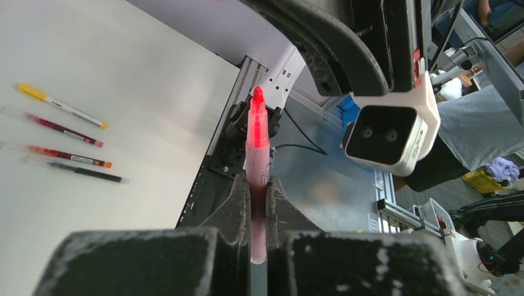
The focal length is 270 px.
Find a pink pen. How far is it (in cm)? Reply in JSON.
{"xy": [257, 143], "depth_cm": 11.4}
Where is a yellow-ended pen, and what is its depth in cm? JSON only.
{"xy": [26, 89], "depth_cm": 43.3}
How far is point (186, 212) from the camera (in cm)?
47.4
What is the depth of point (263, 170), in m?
0.121
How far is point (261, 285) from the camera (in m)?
0.109
